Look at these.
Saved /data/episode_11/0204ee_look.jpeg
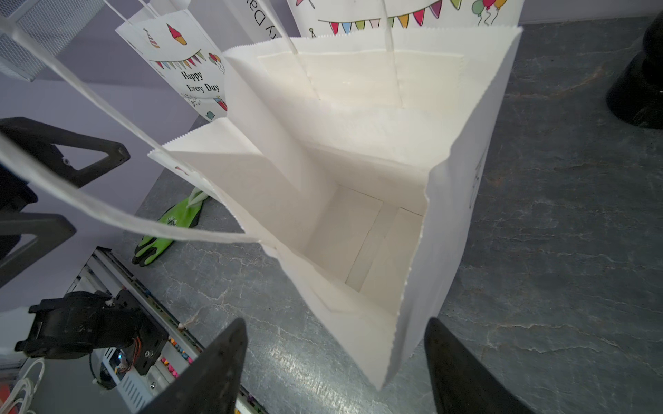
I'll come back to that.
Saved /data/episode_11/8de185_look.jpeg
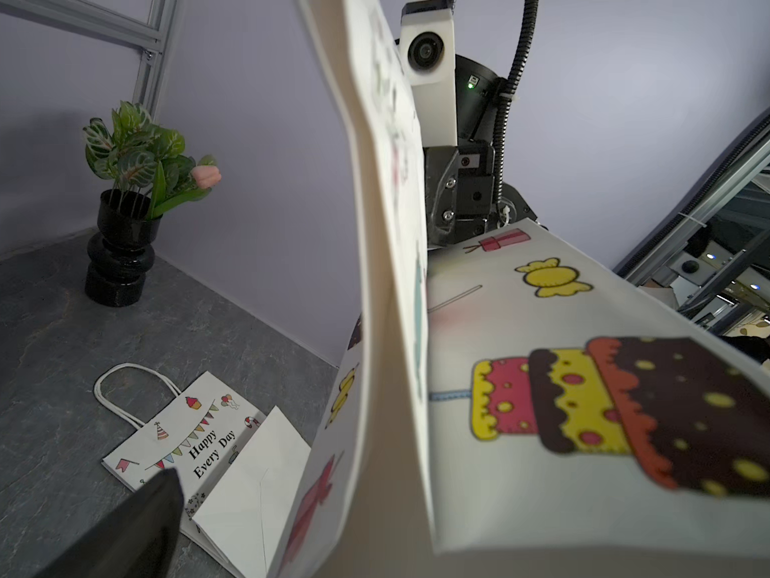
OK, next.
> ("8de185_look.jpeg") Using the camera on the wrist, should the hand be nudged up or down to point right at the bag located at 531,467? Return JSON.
{"estimate": "up"}
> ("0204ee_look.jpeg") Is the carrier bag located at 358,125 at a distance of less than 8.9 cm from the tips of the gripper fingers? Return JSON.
{"estimate": false}
